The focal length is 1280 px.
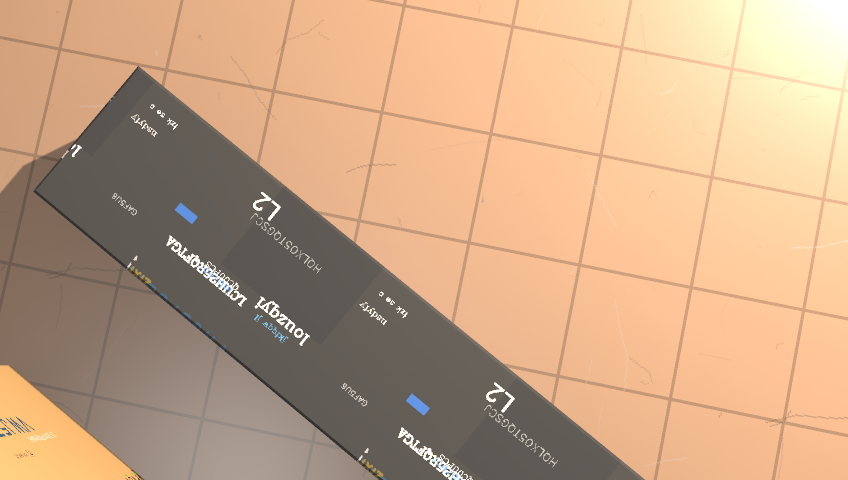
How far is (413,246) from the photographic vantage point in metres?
0.378

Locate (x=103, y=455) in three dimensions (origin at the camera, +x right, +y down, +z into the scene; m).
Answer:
(-0.091, 0.061, 0.365)

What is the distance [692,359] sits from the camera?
373mm

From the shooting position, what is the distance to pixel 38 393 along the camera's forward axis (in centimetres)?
37.3

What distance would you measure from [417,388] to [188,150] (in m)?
0.089

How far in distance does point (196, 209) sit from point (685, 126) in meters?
0.145

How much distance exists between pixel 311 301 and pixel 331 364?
0.058 ft

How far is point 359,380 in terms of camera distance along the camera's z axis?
1.111 feet

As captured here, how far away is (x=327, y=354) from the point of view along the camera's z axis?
1.114 feet

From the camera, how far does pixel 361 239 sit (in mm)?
379

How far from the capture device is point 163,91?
347 millimetres

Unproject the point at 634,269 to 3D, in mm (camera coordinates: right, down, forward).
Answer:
(62, 9, 376)

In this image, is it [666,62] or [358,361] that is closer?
[358,361]

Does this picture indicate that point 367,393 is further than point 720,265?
No

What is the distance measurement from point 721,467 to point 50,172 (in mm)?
206

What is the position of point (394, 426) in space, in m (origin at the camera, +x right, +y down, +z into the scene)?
(-0.008, 0.049, 0.337)

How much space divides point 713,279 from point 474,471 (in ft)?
0.311

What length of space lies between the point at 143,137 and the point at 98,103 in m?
0.046

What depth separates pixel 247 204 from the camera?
1.128ft

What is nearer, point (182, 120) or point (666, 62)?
point (182, 120)

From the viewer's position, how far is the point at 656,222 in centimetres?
37.7
